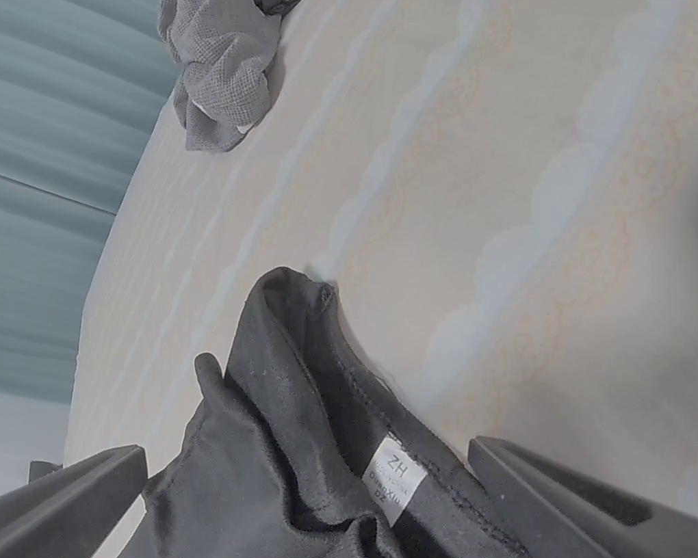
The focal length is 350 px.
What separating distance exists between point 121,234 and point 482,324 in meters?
0.98

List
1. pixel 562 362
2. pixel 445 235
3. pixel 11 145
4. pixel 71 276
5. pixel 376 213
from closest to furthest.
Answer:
pixel 562 362, pixel 445 235, pixel 376 213, pixel 11 145, pixel 71 276

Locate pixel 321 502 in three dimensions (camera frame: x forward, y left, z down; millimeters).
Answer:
(104, 7, 73)

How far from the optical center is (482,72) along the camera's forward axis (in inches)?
4.85

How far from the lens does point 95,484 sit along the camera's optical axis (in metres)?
0.06

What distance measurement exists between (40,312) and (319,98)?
83.87 inches

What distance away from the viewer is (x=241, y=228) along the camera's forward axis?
239 millimetres

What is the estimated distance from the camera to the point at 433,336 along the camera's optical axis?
0.374 ft

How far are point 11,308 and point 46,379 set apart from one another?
0.64m

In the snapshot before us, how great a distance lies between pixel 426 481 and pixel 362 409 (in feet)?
0.11

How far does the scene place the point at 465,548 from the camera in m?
0.08

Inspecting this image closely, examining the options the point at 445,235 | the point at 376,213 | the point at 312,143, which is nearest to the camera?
the point at 445,235

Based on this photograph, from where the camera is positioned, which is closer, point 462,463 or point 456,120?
point 462,463

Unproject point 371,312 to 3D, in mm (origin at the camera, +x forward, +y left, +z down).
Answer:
(135, -9, 13)

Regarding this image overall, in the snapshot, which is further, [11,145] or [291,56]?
[11,145]

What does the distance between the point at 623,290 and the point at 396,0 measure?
19.6 centimetres

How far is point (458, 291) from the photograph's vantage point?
4.41 inches

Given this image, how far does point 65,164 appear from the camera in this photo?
3.845 ft

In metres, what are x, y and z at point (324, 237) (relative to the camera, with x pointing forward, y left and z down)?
(0.168, 0.011, -0.020)

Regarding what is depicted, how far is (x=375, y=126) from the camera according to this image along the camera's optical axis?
0.16m

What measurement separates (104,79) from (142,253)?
1123 mm

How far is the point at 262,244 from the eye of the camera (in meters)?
0.21

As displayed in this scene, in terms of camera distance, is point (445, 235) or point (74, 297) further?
point (74, 297)
